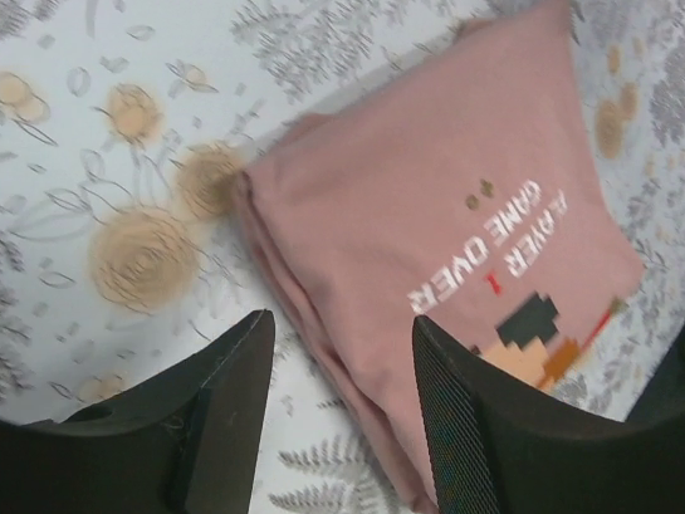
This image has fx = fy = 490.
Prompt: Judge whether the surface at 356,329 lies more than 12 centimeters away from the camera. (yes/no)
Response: Yes.

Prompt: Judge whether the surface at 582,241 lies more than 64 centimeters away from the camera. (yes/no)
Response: No.

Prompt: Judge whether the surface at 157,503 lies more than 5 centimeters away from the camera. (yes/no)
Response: Yes.

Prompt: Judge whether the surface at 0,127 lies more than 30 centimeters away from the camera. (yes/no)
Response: No.

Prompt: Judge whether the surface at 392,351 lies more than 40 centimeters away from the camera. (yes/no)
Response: No.

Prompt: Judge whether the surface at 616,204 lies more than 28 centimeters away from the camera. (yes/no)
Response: Yes.

